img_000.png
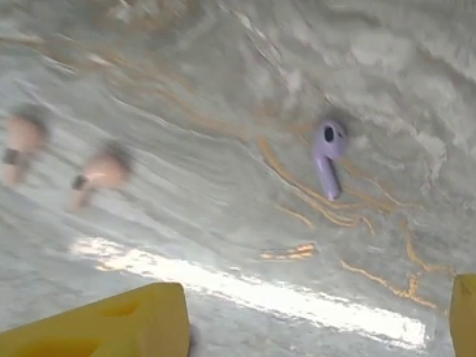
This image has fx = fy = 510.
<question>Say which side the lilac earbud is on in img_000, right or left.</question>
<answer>right</answer>
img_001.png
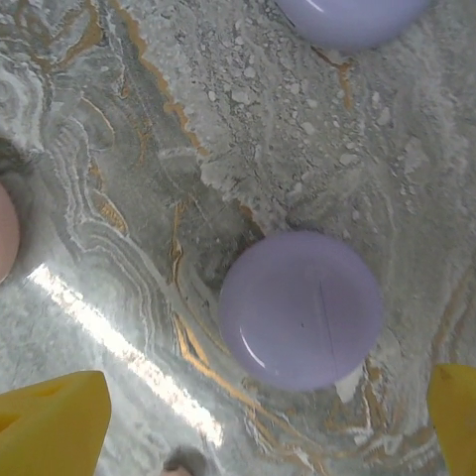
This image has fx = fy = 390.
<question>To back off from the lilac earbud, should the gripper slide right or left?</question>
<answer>left</answer>
